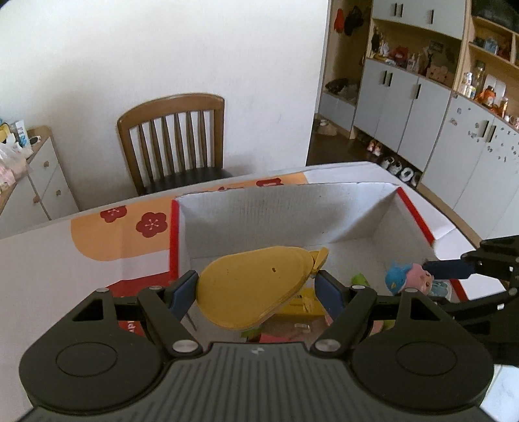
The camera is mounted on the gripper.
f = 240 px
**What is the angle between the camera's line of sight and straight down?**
47°

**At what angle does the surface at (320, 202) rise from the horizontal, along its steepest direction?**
88°

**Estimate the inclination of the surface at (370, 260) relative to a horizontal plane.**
3°

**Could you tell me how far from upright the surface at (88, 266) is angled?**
90°

